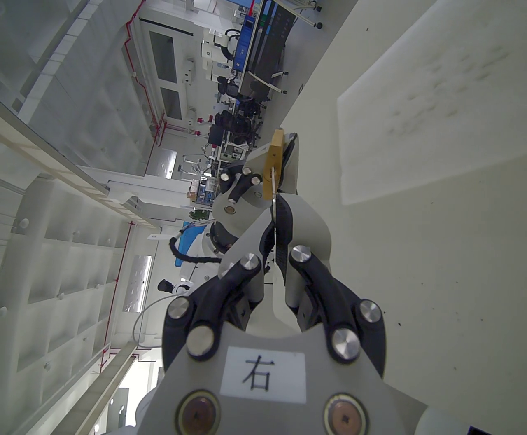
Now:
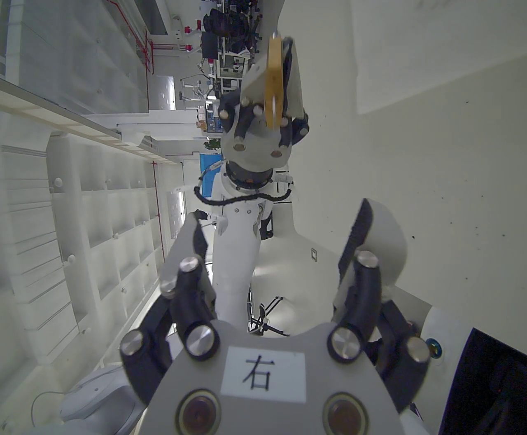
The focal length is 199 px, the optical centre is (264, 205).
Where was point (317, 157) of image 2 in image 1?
hidden
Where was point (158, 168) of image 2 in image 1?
[135, 229]
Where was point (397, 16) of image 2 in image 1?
[375, 136]
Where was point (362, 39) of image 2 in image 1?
[346, 149]
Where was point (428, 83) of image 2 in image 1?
[403, 186]
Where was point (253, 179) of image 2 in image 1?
moved
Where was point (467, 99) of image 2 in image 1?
[439, 199]
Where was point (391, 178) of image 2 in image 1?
[377, 264]
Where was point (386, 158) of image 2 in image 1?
[371, 245]
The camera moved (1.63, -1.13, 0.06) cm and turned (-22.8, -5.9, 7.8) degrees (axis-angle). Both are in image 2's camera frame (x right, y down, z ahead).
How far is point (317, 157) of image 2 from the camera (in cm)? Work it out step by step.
Same point in image 1: hidden, so can't triangulate
Estimated depth ≈ 39.6 cm
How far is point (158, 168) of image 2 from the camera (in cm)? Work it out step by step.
Same point in image 1: (135, 229)
Lens distortion: small
With the camera's turn undone = (135, 229) rotated by (22.8, 5.9, -7.8) degrees = (160, 165)
Parallax in y = 165 − 168 = -3 px, too small to triangulate
Estimated depth ≈ 551.0 cm
